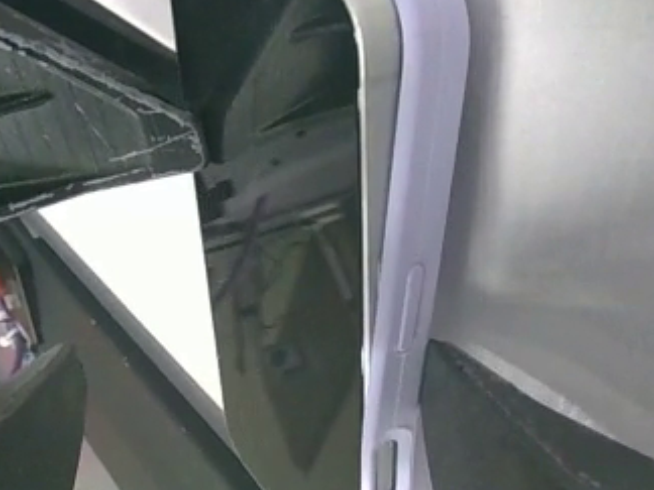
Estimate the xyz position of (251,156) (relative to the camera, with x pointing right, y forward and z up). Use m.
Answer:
(-0.016, 0.160, 0.018)

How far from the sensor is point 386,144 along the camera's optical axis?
0.124 m

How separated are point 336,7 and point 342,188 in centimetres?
3.0

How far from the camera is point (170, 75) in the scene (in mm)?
174

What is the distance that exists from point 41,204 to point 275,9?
0.074 m

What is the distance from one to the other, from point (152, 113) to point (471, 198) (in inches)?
2.72

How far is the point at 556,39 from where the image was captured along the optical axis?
0.384 ft

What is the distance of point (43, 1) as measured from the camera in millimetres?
167

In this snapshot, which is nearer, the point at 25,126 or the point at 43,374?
the point at 43,374

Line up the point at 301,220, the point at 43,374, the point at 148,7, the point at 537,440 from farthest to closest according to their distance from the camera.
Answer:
1. the point at 148,7
2. the point at 301,220
3. the point at 43,374
4. the point at 537,440

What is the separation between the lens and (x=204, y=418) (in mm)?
309

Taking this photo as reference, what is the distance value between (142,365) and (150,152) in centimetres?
20.1

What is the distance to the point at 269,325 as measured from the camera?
178mm

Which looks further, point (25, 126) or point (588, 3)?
point (25, 126)

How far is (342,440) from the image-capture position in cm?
16.0

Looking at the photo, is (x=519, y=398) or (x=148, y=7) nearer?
(x=519, y=398)

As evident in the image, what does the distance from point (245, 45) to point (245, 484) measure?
19.2cm

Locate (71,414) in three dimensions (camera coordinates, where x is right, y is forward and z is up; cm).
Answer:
(-4.4, 13.2, -2.9)

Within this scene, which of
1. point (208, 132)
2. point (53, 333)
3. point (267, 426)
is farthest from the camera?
point (53, 333)

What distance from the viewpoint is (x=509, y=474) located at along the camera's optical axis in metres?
0.097

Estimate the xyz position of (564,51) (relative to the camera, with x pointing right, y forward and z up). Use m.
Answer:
(0.034, 0.117, 0.028)

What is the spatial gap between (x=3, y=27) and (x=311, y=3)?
0.066 meters

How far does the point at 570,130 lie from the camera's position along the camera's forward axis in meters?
0.121
